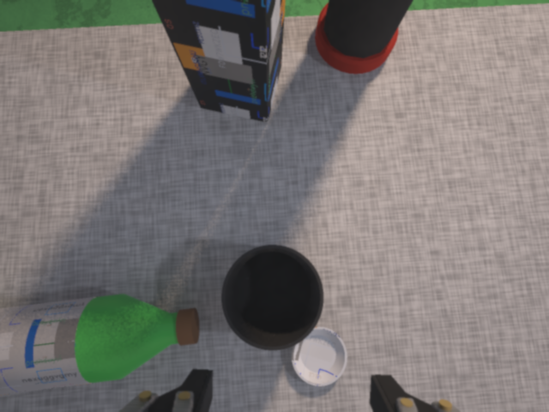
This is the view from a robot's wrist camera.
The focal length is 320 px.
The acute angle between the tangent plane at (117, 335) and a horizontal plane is 29°.
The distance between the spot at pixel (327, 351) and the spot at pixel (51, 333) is 9.3 inches.
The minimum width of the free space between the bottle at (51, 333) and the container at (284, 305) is 1.2 inches.
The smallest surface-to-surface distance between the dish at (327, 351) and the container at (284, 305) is 0.3 inches.
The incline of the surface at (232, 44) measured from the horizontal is 90°.
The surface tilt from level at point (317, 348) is 0°.
